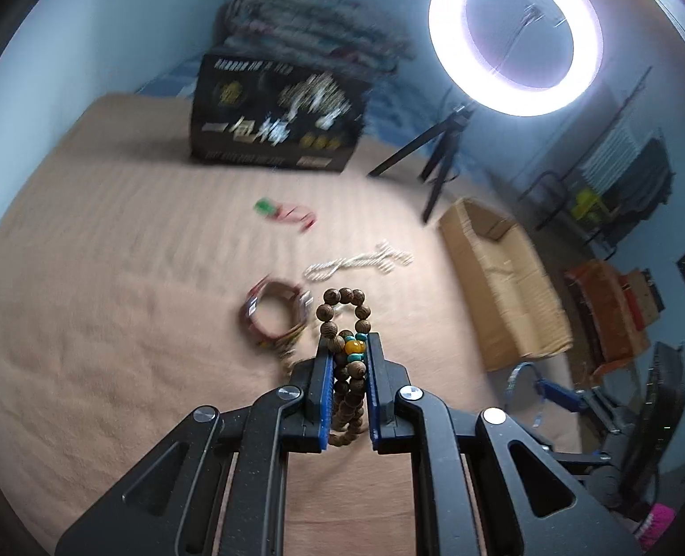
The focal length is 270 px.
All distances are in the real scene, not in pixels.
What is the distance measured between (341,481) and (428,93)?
1810 mm

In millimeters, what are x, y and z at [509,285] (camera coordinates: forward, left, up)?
(415, -291, -14)

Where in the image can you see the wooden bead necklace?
(352, 373)

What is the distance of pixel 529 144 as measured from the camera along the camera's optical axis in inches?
60.68

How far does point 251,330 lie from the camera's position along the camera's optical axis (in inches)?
9.09

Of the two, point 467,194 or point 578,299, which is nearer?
point 467,194

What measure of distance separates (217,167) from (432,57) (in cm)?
153.4

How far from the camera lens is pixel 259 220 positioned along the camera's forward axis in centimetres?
30.0

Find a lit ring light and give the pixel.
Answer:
(516, 49)

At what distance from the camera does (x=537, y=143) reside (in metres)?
1.509

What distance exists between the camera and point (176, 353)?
193mm

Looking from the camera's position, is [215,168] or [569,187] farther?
[569,187]

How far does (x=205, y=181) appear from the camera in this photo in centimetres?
30.0

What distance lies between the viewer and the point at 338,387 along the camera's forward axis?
0.106 meters

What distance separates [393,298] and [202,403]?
0.744 feet

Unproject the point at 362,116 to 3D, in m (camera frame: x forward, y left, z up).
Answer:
(0.341, -0.028, 0.229)

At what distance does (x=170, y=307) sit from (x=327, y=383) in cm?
19.6

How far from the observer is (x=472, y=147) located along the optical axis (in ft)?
5.393

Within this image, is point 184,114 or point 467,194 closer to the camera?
point 184,114
